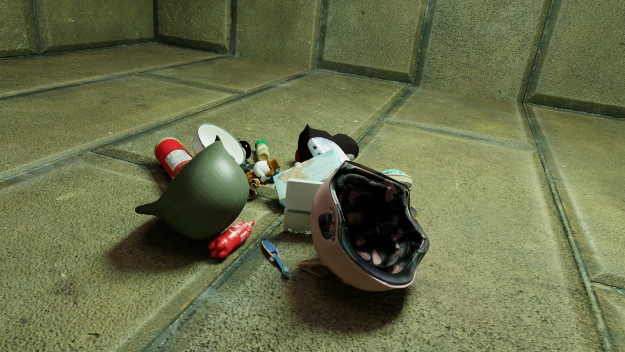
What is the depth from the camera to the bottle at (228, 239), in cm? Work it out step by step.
Opposite edges: (210, 255), (254, 222)
Real span parallel to the image plane: about 11.4 cm
Apparent span = sqrt((254 - 210)^2 + (255 - 222)^2) = 55 px
Focal length: about 450 px
Distance = focal length * real span / apparent span = 450 * 11.4 / 55 = 93.3 cm
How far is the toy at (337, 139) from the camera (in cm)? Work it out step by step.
Opposite edges: (298, 141), (358, 153)
Real span parallel to the image plane: about 18.8 cm
Apparent span = sqrt((358 - 298)^2 + (153 - 141)^2) = 61 px
Distance = focal length * real span / apparent span = 450 * 18.8 / 61 = 138.7 cm
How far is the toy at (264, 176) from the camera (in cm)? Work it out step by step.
Opposite edges: (248, 196), (280, 167)
Real span parallel to the image plane: about 11.0 cm
Apparent span = sqrt((280 - 248)^2 + (196 - 167)^2) = 43 px
Distance = focal length * real span / apparent span = 450 * 11.0 / 43 = 115.1 cm
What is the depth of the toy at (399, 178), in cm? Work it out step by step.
Opposite edges: (384, 170), (412, 187)
Real span parallel to the image plane: about 9.9 cm
Apparent span = sqrt((412 - 384)^2 + (187 - 170)^2) = 33 px
Distance = focal length * real span / apparent span = 450 * 9.9 / 33 = 135.0 cm
